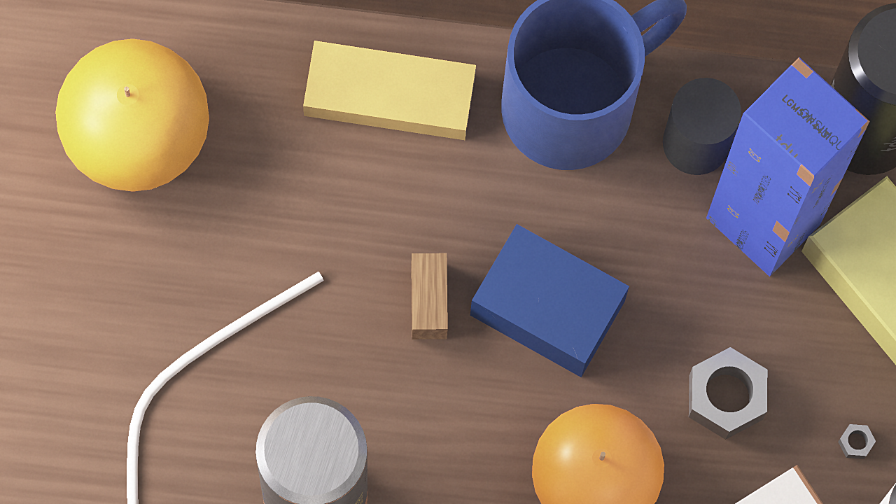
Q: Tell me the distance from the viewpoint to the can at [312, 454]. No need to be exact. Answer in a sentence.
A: From where the picture was taken, the can at [312, 454] is about 1.7 m away.
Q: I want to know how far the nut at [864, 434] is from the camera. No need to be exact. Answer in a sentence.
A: By my estimate, the nut at [864, 434] is 1.8 m from the camera.
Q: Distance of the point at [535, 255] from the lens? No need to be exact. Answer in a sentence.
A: The camera is separated from the point at [535, 255] by 1.8 m.
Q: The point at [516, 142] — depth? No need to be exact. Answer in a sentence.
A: The depth of the point at [516, 142] is 1.8 m.
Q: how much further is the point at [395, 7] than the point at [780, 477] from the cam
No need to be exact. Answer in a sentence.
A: Taking the point at [780, 477] as the reference, the point at [395, 7] is farther away by 1.1 m.
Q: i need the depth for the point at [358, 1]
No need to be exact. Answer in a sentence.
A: The estimated depth of the point at [358, 1] from the camera is 2.8 m.
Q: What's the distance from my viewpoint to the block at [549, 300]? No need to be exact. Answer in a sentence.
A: From the viewpoint of this photo, the block at [549, 300] is 1.8 m away.
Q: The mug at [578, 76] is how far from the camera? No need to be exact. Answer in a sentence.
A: From the lens, the mug at [578, 76] is about 1.9 m away.
